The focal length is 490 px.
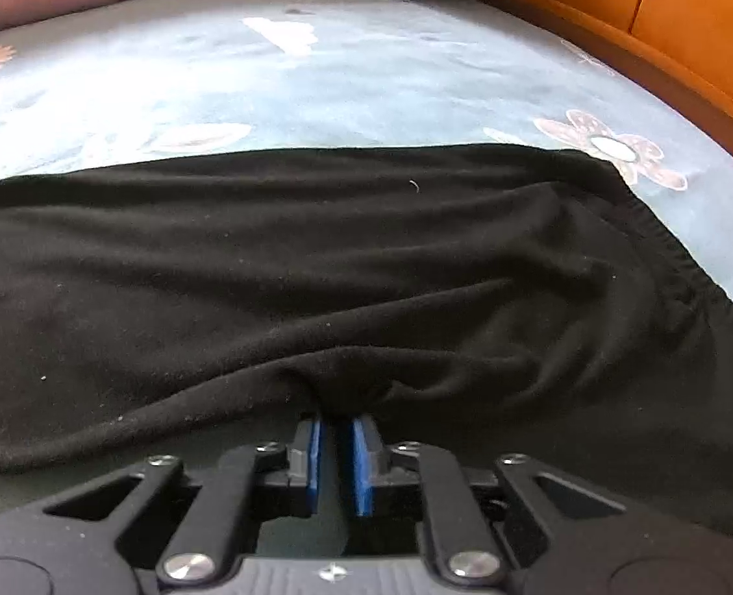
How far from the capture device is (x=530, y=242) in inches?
9.94

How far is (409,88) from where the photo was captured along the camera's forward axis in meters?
0.409

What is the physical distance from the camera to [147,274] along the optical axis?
20.5cm

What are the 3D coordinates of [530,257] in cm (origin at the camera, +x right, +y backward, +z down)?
(8.5, -24.0, -2.1)

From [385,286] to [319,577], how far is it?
0.536 ft

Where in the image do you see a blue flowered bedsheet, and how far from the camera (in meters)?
(337, 67), 0.419 meters

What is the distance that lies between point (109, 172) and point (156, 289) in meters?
0.101

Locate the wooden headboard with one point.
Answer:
(727, 2)

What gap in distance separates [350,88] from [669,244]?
0.281 m

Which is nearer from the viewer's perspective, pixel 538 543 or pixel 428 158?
pixel 538 543

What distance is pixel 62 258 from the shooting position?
0.205 meters

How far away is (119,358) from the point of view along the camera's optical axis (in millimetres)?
175

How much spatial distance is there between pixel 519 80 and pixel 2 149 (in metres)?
0.508

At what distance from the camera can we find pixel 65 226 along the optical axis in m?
0.221

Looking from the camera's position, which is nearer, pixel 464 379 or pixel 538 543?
pixel 538 543

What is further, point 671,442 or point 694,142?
point 694,142

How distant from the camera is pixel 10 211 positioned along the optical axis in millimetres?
223

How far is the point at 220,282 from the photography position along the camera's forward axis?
0.206 m

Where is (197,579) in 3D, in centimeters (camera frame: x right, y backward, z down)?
(-2.4, -5.9, 4.1)
